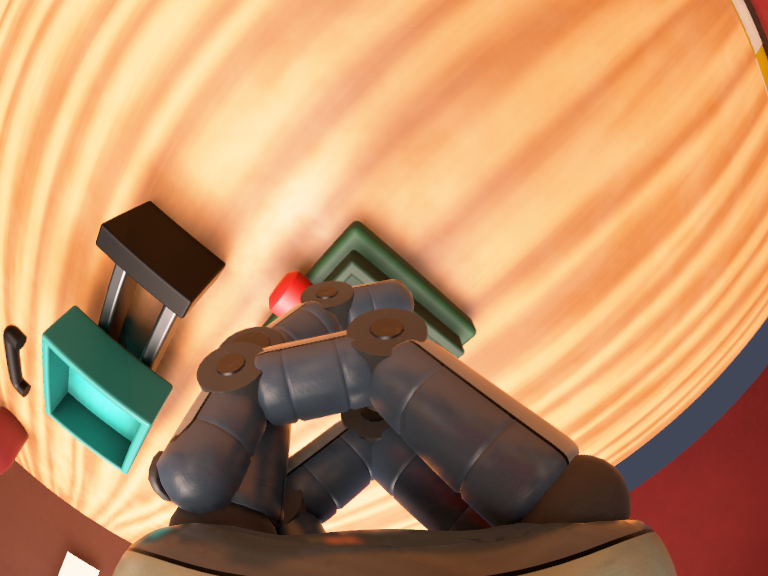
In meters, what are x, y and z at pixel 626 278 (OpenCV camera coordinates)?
(0.186, -0.007, 0.207)

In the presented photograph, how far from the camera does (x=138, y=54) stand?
126mm

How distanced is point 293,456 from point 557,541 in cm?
6.0

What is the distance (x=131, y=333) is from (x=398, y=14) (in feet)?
0.98

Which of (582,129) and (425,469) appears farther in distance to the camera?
(582,129)

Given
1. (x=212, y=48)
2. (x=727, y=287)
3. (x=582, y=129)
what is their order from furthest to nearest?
(x=727, y=287) → (x=582, y=129) → (x=212, y=48)

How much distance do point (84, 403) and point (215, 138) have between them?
0.27 meters

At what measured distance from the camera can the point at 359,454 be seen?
0.07 meters

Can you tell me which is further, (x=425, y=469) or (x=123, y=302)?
(x=123, y=302)

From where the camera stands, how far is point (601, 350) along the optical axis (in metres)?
0.24

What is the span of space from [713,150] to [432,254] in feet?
0.85

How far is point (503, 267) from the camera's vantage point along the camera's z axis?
201 mm

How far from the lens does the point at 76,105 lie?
13.3 cm

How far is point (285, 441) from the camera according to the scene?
66mm

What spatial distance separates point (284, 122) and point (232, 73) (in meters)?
0.04

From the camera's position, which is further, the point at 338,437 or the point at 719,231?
the point at 719,231

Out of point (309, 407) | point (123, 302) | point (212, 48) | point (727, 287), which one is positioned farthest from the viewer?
point (727, 287)

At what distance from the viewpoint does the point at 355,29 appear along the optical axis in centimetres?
13.5

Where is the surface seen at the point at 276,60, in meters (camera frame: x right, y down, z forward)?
(-0.057, -0.121, 0.141)

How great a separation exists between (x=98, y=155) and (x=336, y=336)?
226mm

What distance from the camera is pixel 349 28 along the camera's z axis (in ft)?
0.44

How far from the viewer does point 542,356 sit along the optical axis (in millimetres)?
237

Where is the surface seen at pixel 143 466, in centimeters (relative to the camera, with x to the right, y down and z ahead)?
(-33.2, 24.6, 32.4)
